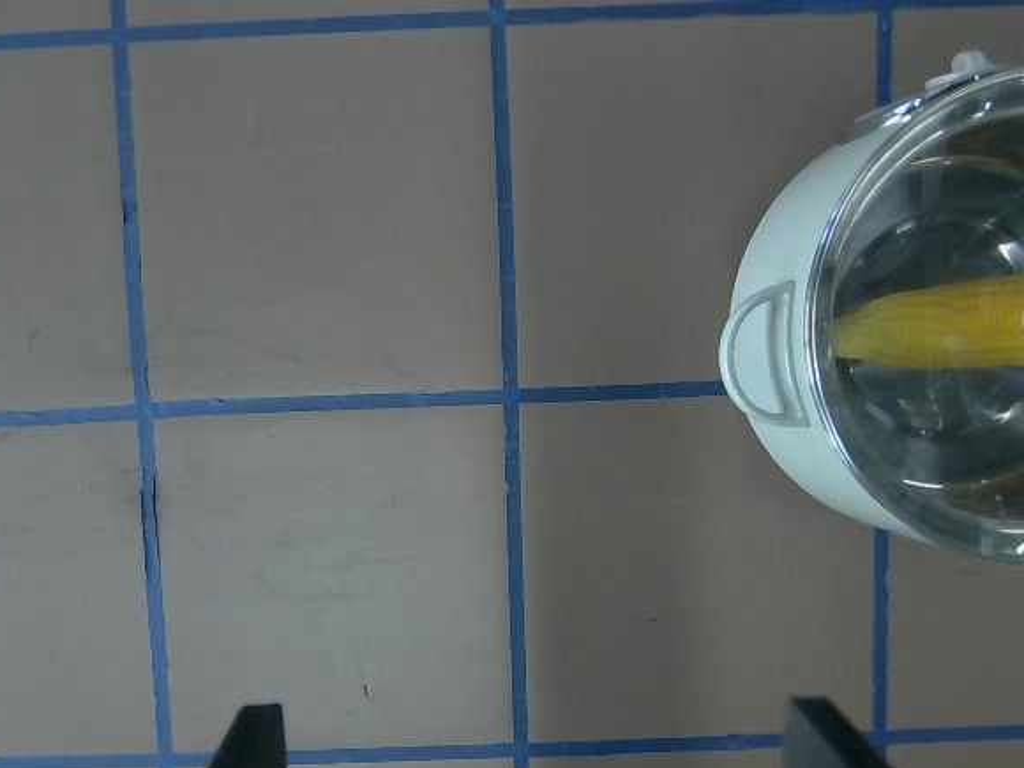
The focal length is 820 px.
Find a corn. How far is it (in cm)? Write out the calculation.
Location: (959, 325)
Opposite edges: (926, 290), (933, 368)
Span in the image = √((933 - 926)² + (368 - 290)²) = 78 px
Real span ≈ 4.2 cm
Distance = focal length × real span / span in the image = 820 × 4.2 / 78 = 44.2 cm
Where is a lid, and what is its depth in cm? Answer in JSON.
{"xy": [915, 295], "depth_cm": 44.4}
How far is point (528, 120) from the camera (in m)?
0.52
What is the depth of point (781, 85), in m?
0.51
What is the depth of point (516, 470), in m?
0.54
